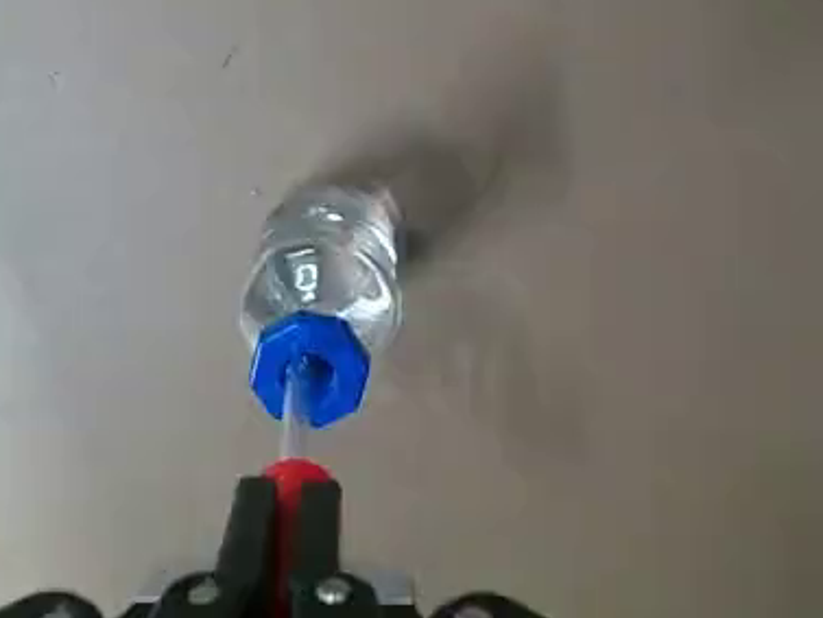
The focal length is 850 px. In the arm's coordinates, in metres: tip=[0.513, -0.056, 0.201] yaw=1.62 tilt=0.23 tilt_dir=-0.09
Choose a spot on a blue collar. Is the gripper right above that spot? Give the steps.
Blue collar: pixel (304, 367)
Where the gripper would land: (328, 244)
Error right in the image ≈ -0.005 m
Error up in the image ≈ -0.018 m
Image right, in the arm's axes = (cos(yaw), sin(yaw)) = (cos(1.62), sin(1.62)) = (-0.049, 0.999)
Image up, in the arm's axes = (-sin(yaw), cos(yaw)) = (-0.999, -0.049)
Move = error right × image right + error up × image up = -0.005 × (-0.049, 0.999) + (-0.018) × (-0.999, -0.049) = (0.018, -0.004) m
Goal = tip + move = (0.513, -0.056) + (0.018, -0.004) = (0.531, -0.060) m
Length of the move = √(0.018² + (-0.004)²) = 0.018 m
Lined up (within 0.02 m)? 0.018 < 0.02, so yes
